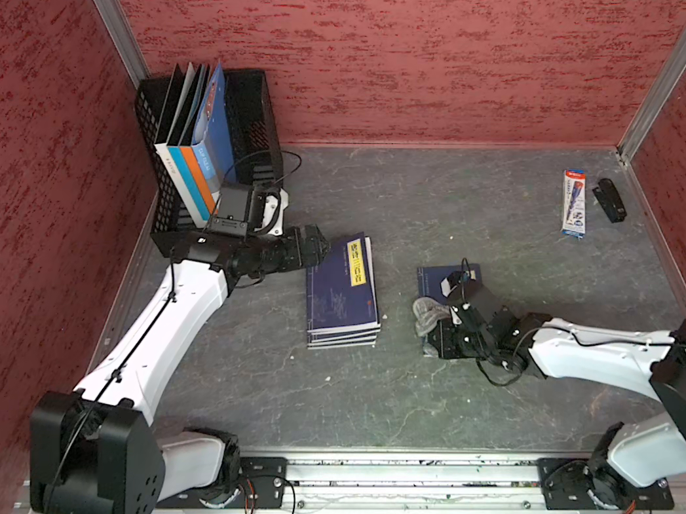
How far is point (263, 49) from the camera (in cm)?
104.4
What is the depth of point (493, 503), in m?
0.748
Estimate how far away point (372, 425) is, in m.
0.814
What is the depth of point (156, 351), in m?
0.464
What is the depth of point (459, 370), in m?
0.878
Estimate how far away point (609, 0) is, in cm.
95.4
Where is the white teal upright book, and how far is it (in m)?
(169, 146), 0.805 m
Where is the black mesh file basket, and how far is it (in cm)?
(259, 146), 115.8 cm
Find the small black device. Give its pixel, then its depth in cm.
(605, 193), 109.7 cm
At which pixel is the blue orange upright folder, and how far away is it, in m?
(214, 140), 0.836 m
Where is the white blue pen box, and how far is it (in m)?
(573, 179), 1.155 m
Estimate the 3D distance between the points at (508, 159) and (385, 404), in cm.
67.3
